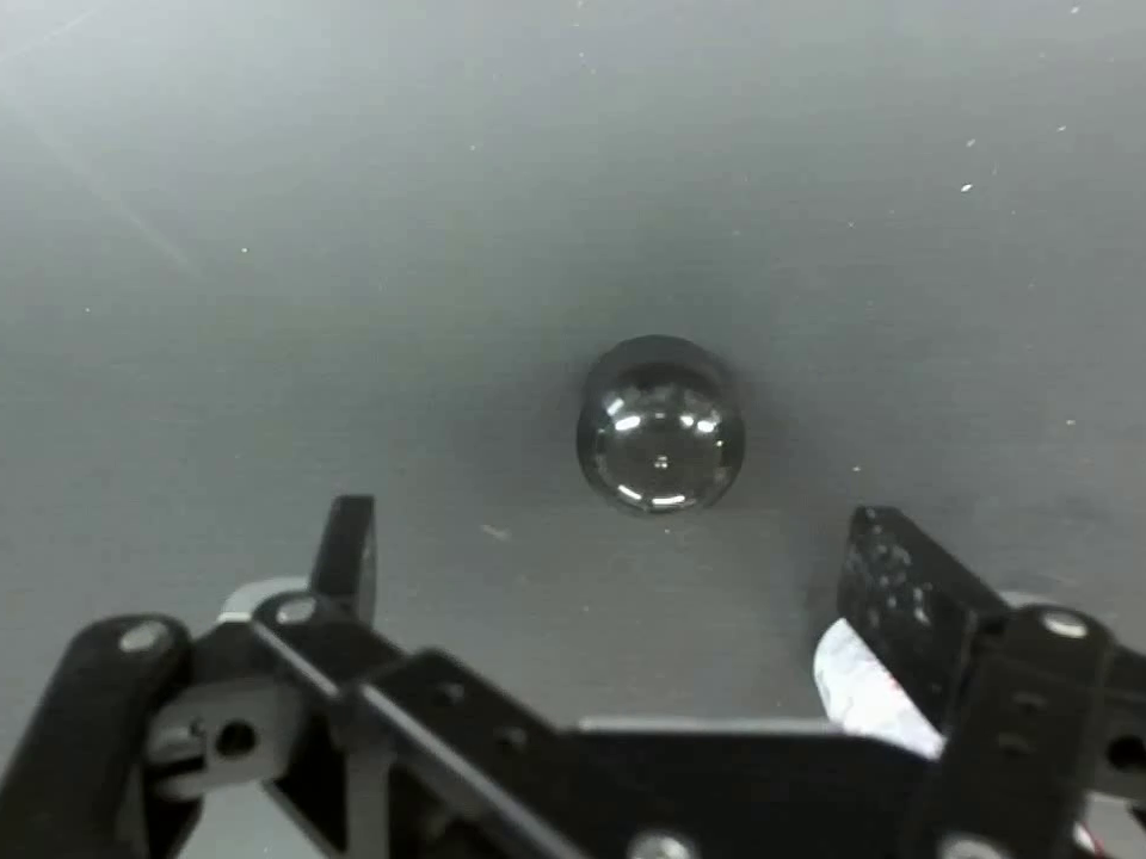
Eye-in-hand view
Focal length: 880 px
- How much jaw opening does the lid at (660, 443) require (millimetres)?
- That'd be about 51 mm.
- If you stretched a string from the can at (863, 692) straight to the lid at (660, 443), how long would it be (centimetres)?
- They're about 11.4 cm apart.
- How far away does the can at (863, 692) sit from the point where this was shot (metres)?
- Roughly 0.291 m from the viewpoint.
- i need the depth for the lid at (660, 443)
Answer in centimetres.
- 26.5 cm, roughly.
